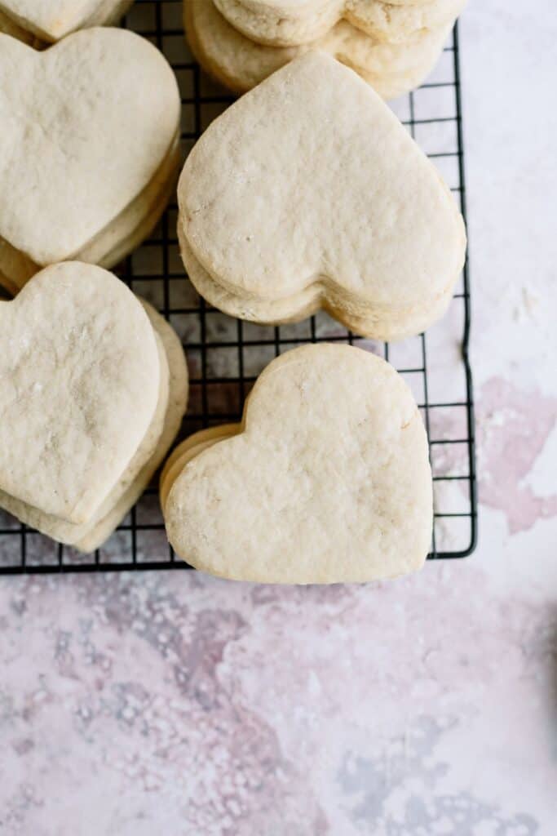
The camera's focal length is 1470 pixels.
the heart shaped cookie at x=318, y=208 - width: 76 millimeters
